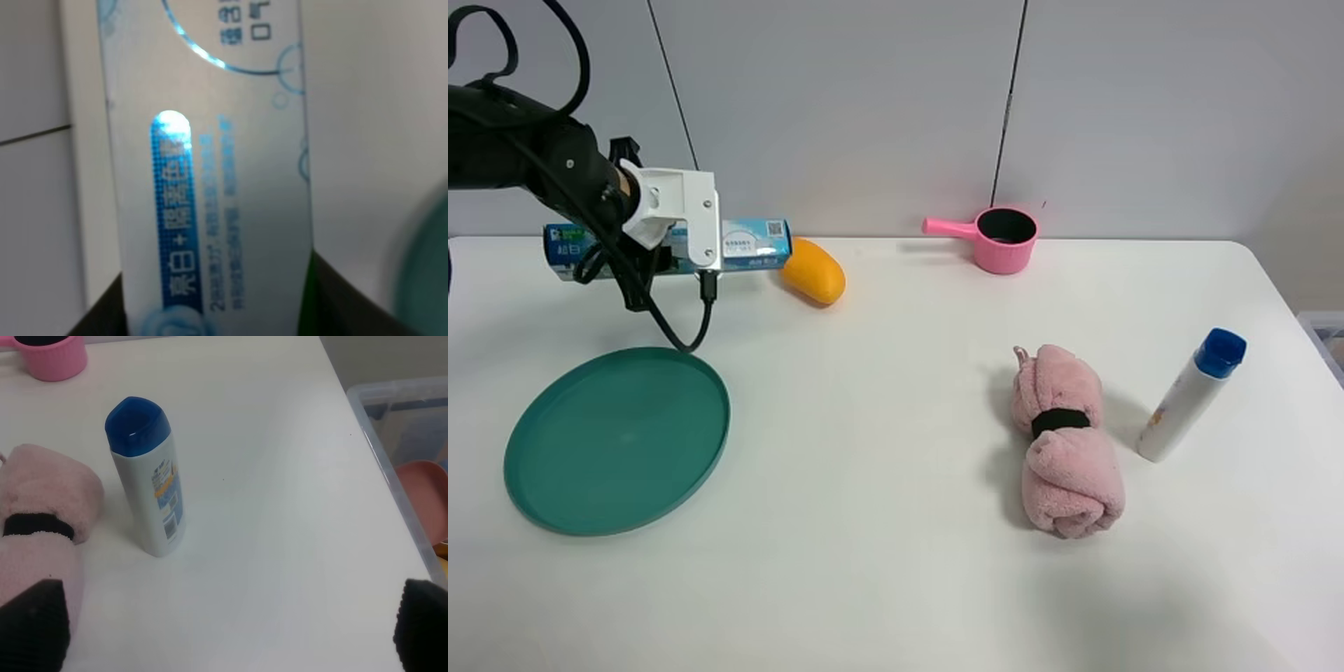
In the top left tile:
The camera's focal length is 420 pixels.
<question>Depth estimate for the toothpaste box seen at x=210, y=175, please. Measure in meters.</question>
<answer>Somewhere near 0.082 m.</answer>
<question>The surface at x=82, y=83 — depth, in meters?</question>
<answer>It's about 0.330 m away.</answer>
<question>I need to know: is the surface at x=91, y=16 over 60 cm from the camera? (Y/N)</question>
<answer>N</answer>
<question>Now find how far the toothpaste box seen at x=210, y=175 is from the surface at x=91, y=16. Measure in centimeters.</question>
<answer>It comes to 26.7 cm.</answer>
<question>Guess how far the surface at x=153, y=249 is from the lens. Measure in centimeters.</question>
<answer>I'd say 8.3 cm.</answer>
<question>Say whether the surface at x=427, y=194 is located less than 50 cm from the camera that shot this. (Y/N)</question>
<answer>Y</answer>
